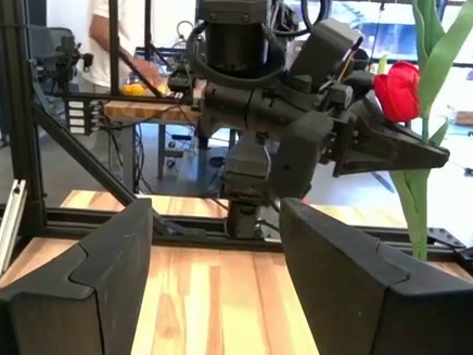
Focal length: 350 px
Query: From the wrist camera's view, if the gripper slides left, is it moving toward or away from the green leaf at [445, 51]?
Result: away from
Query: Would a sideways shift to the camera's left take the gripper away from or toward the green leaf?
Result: away from
